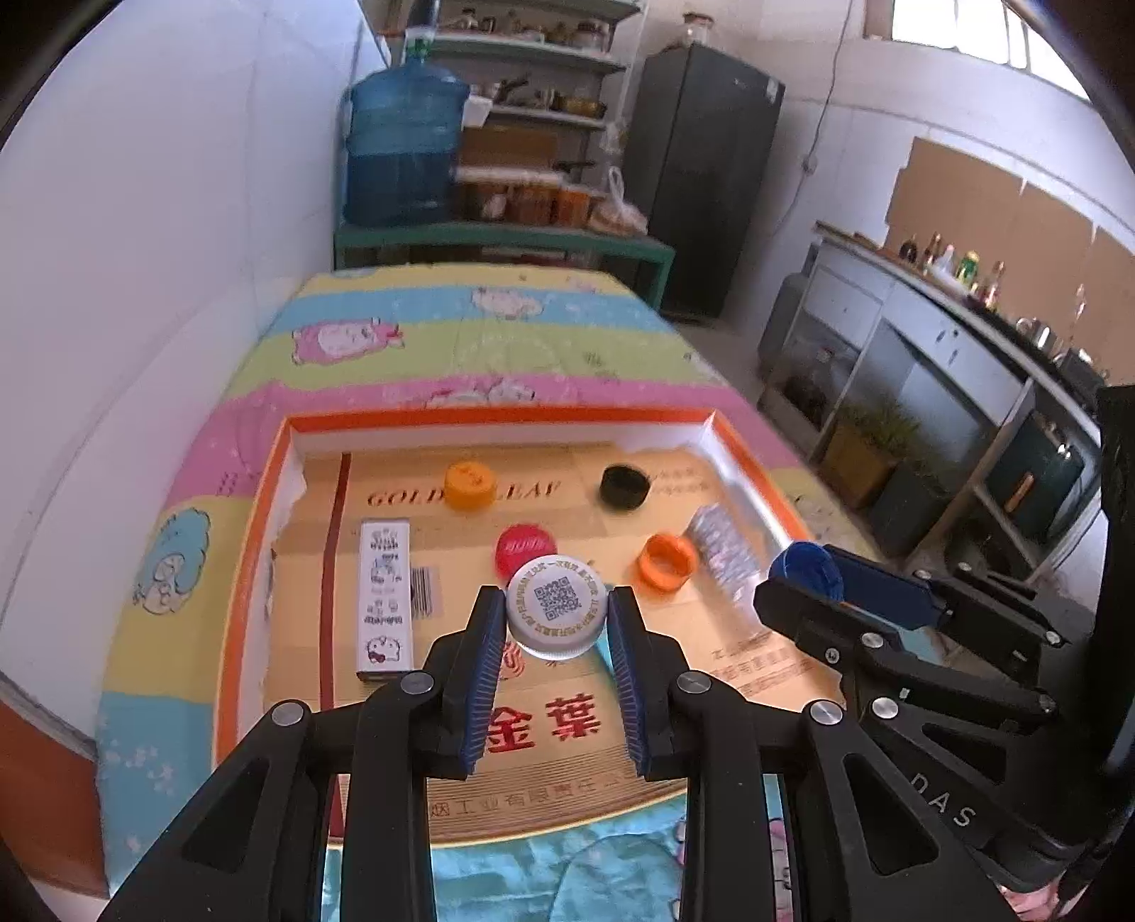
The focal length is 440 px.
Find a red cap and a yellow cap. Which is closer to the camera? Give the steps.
Red cap: pixel (522, 542), depth ~ 21.0 cm
Yellow cap: pixel (470, 484), depth ~ 24.0 cm
Depths: 21.0 < 24.0
Answer: red cap
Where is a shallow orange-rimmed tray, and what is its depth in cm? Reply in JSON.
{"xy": [553, 767], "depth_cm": 15.0}
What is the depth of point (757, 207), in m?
1.841
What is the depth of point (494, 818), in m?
0.130
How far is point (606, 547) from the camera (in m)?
0.236
